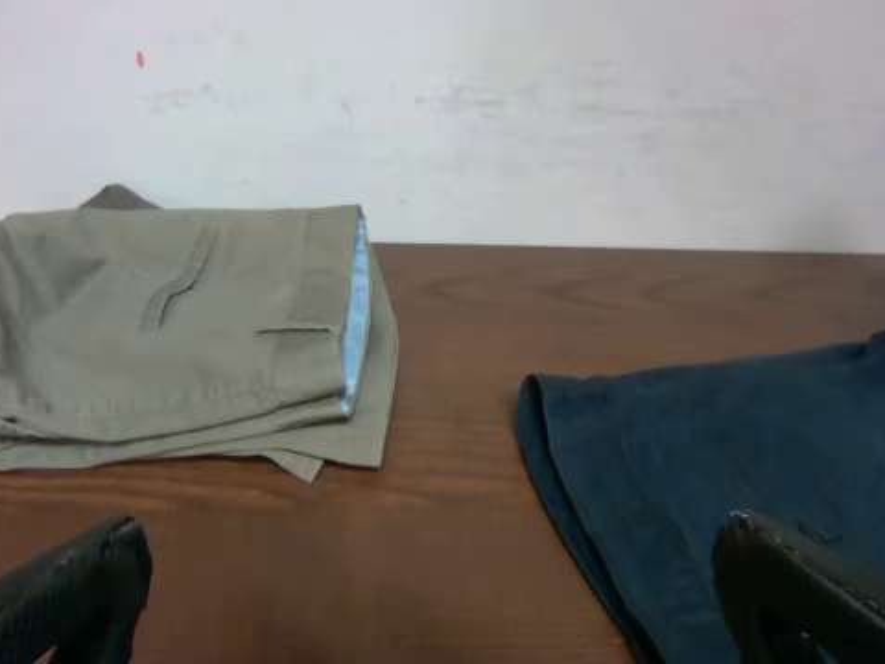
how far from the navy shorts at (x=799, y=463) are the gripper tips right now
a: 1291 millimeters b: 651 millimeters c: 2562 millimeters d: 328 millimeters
d
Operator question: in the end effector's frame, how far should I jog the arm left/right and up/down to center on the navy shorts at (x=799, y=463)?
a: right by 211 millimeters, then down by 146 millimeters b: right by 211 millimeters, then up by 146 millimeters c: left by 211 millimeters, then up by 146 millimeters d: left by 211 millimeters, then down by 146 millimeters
a
